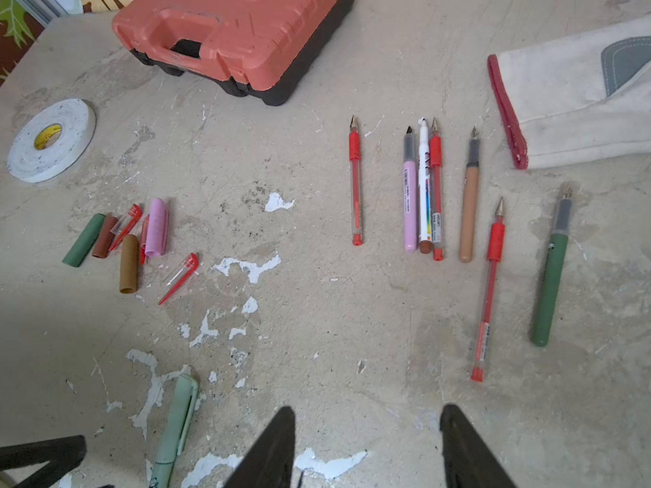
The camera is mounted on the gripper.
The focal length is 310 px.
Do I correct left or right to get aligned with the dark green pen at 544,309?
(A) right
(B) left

(A)

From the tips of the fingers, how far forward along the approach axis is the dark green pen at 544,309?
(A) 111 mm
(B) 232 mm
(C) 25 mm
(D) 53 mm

(A)

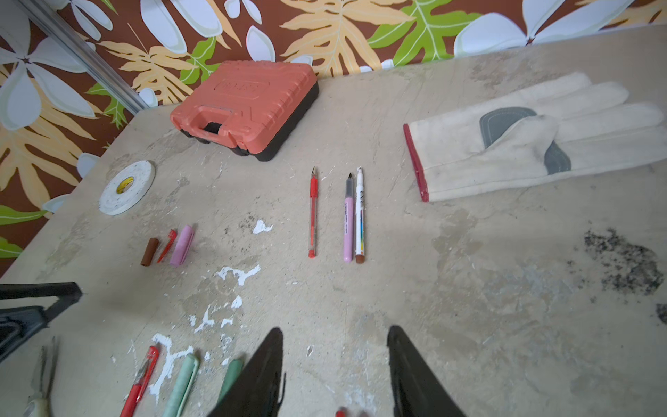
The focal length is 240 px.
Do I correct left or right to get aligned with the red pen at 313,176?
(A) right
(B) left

(B)

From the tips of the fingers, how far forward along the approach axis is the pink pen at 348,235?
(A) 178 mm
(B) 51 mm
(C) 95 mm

(A)

